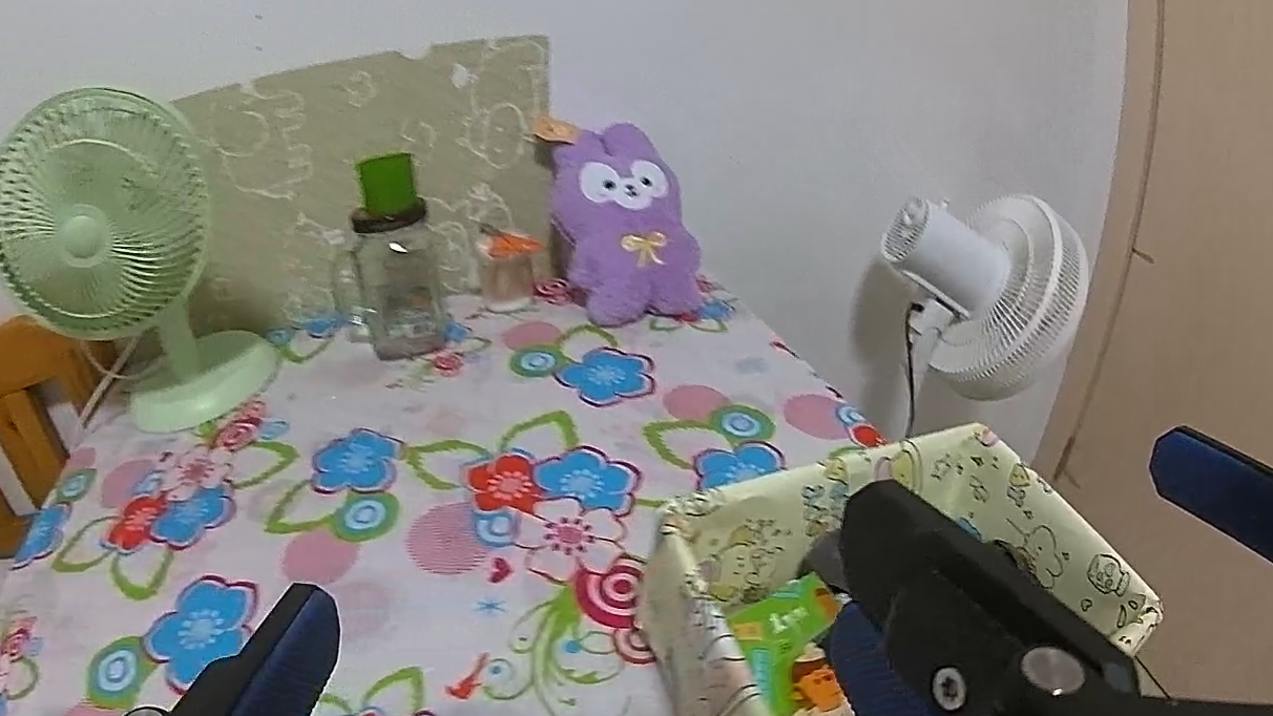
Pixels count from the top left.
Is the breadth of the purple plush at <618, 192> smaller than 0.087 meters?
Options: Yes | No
No
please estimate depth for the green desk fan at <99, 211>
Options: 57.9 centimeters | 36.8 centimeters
36.8 centimeters
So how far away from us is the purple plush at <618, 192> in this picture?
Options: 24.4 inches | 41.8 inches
24.4 inches
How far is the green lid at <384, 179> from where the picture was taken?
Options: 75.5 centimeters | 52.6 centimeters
52.6 centimeters
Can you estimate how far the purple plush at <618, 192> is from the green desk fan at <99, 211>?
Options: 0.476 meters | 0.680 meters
0.476 meters
